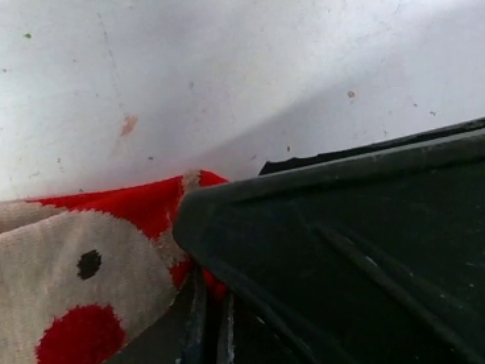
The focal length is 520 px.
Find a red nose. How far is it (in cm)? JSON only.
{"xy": [79, 333], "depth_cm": 12.8}
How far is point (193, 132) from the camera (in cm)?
13.9
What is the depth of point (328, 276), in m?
0.10
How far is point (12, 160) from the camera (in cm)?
11.9
